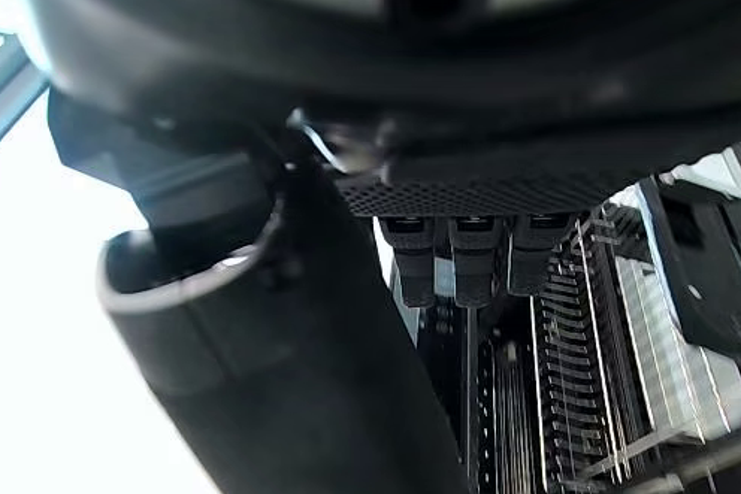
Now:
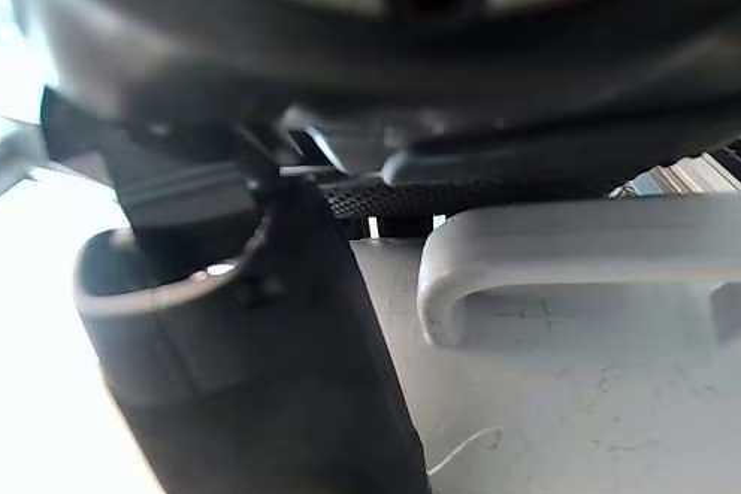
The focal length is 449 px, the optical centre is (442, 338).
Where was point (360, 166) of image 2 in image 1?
on the gripper
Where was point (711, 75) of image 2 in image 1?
on the gripper
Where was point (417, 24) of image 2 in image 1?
on the gripper
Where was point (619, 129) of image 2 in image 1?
on the gripper
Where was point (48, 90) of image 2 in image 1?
on the gripper
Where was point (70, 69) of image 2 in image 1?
on the gripper
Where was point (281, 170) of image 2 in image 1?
on the gripper
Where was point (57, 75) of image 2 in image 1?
on the gripper
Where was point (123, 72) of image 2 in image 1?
on the gripper
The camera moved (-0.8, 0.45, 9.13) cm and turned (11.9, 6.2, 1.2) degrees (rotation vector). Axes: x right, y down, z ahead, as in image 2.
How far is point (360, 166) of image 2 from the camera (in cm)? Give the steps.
Match in image 1: it moves with the camera, so can't triangulate
Estimated depth ≈ 6.0 cm
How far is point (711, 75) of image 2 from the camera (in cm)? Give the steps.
Match in image 1: it moves with the camera, so can't triangulate
Estimated depth ≈ 4.6 cm
